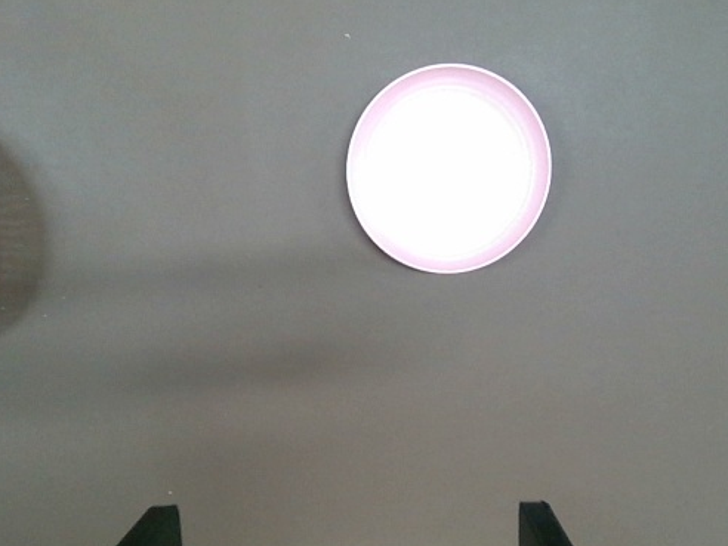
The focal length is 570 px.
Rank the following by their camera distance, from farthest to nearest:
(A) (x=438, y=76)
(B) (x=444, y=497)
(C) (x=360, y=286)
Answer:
1. (B) (x=444, y=497)
2. (C) (x=360, y=286)
3. (A) (x=438, y=76)

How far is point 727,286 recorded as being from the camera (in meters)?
0.586

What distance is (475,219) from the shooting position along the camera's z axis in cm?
57.4

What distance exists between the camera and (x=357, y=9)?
1.819ft

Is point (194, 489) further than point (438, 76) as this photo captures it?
Yes

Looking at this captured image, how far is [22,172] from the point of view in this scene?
23.30 inches

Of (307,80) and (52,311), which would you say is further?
(52,311)

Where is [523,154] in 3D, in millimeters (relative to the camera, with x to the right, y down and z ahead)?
(156, -115, 560)

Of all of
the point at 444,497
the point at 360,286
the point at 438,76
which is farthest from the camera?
the point at 444,497

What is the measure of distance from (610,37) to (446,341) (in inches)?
13.34

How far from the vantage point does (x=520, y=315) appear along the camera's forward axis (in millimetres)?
599

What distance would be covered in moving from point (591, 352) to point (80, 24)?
0.608 m

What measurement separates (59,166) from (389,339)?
37.7 cm

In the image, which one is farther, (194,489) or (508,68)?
(194,489)

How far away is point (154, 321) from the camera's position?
61.5 centimetres

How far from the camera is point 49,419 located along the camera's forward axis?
0.638m

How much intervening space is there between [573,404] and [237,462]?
380 mm

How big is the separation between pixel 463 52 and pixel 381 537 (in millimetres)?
535

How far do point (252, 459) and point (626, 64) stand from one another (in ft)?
1.862

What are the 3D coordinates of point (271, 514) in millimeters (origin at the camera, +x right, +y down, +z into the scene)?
(-107, 279, 650)

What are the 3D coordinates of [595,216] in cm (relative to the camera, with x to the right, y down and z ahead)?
(23.7, -5.7, 57.8)

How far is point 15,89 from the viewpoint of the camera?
1.896 feet

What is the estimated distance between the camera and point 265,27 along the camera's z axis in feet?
1.838
